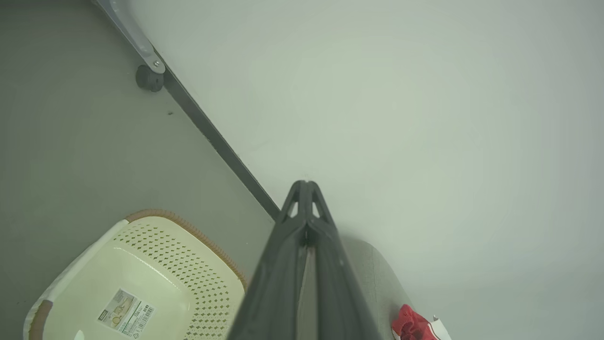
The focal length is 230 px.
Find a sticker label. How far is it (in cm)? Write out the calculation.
Location: (126, 314)
Endpoints: (107, 303), (145, 325)
Size in pixels = √((145 − 107)² + (325 − 303)²) = 44 px
Real size ≈ 8.1 cm
Depth = focal length × real size ÷ size in pixels = 230 × 8.1 ÷ 44 = 42.3 cm
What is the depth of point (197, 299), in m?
0.499
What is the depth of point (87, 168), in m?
0.406
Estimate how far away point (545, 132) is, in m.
0.517
